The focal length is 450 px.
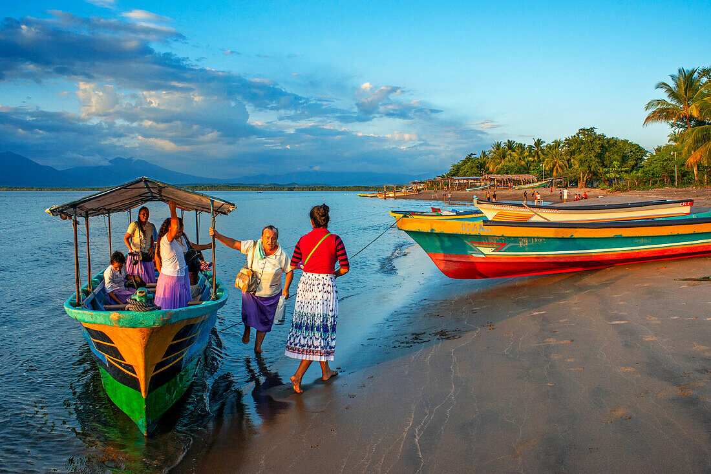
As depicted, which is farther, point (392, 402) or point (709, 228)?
point (709, 228)

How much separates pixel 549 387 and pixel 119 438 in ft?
14.1

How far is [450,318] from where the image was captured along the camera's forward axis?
7.54m

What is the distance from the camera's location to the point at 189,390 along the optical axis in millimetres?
5422

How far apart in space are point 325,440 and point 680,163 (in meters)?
39.0

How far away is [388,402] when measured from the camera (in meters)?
4.46

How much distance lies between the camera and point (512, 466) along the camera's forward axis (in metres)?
3.21

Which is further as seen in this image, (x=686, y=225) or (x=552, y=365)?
(x=686, y=225)

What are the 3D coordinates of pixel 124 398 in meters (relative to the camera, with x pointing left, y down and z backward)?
(2.36, 1.65, -4.59)

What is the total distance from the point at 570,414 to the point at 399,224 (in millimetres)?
6255

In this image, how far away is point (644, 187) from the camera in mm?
37812

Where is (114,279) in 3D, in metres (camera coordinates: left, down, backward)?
(3.68, 0.65, -6.84)

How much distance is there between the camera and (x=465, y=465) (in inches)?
130

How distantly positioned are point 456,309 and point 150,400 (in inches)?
213

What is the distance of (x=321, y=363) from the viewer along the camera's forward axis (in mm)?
5176

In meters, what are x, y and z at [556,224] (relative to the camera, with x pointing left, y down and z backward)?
(-4.19, -0.26, -9.33)

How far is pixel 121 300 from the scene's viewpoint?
6898 millimetres

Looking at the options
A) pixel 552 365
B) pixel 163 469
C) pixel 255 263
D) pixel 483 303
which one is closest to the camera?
pixel 163 469

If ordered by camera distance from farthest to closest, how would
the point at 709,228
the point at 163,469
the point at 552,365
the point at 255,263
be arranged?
the point at 709,228 → the point at 255,263 → the point at 552,365 → the point at 163,469

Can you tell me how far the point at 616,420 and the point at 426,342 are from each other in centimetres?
294

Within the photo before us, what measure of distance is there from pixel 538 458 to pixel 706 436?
1226 mm

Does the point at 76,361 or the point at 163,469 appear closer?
the point at 163,469

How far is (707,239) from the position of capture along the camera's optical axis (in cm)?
1001
